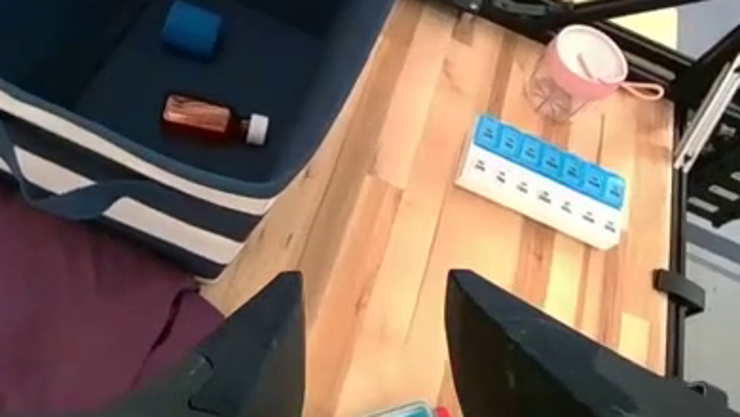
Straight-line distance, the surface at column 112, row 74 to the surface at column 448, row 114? approximately 37.9 cm
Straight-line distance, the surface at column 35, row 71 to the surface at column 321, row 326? approximately 33.8 cm
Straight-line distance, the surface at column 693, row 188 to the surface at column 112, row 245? approximately 86.8 cm
